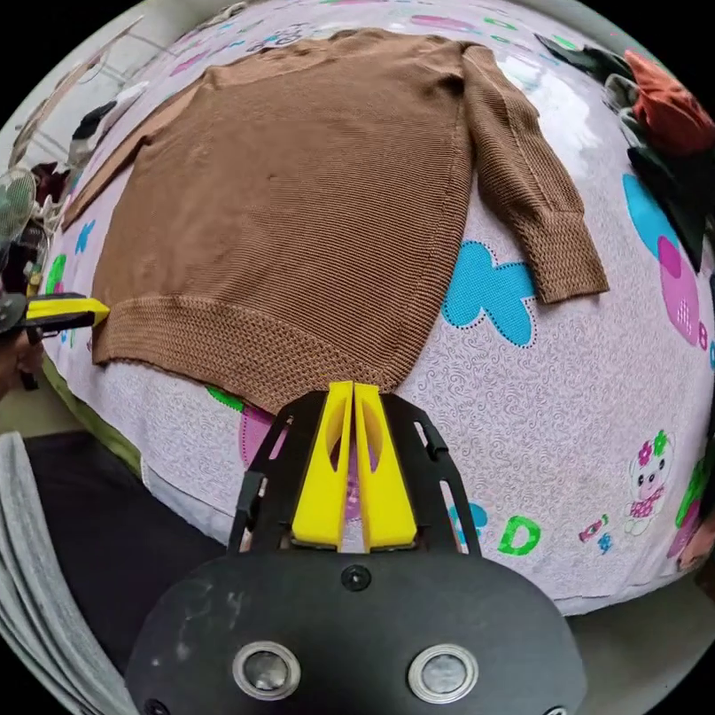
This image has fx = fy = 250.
Query: Which one is closer up, the spot at pixel [163, 322] or the spot at pixel [530, 449]?
Result: the spot at pixel [530, 449]
Query: In this picture, how far from the camera is the spot at pixel [439, 321]? Roughly is fine. Don't use digits.
Result: seven inches
Query: Tell me the distance between the spot at pixel [230, 382] and the spot at pixel [439, 321]. Roughly is fine. Don't use digits.
Result: seven inches
Query: If you stretched a string from the spot at pixel [274, 376] straight to the spot at pixel [341, 238], how long would it be? Roughly is fine. Don't use digits.
Result: five inches
Query: camera to the spot at pixel [274, 376] distance pls
Roughly is fine. Don't use digits.
Result: eight inches
Query: How far away does the spot at pixel [196, 224] sit from the point where this was shot? Roughly is fine. Don't use digits.
Result: eight inches
